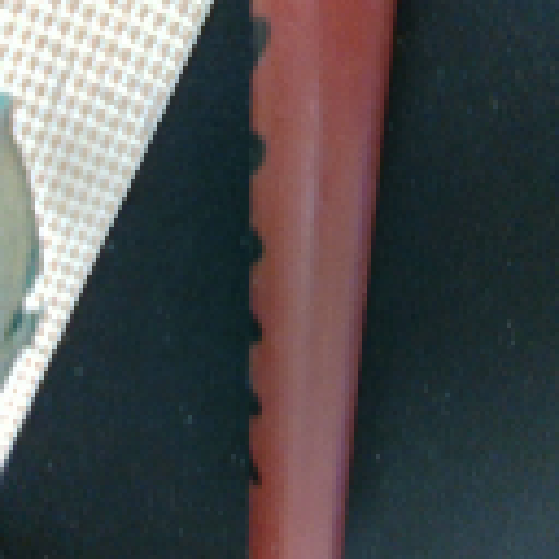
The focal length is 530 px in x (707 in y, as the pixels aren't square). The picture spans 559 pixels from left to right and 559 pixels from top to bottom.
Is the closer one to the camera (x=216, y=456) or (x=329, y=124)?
(x=329, y=124)

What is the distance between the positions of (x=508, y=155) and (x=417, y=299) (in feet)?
0.078

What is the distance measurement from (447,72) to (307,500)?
0.192ft

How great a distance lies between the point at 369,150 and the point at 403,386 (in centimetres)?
4.2

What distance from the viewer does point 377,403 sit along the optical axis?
0.107 metres

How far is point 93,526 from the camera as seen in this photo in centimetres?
11.5

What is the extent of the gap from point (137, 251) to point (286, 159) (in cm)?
3.1

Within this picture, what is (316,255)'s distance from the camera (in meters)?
0.080

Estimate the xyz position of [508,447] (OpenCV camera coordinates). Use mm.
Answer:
(47, 25, 109)

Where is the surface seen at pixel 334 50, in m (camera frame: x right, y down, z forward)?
(0.007, -0.023, 0.070)

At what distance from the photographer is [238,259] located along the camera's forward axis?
0.091 m

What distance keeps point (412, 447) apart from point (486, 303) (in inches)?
1.14

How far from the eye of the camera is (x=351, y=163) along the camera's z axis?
0.251 feet

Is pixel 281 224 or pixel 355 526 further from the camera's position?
pixel 355 526

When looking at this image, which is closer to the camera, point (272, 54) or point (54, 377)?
point (272, 54)

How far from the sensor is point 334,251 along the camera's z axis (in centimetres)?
8.0

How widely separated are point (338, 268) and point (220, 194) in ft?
0.070

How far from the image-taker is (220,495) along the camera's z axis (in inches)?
4.41

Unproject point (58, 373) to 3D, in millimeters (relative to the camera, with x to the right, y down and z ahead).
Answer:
(-41, 12, 100)

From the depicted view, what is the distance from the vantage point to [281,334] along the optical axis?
85 mm

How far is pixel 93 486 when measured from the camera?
0.365 feet
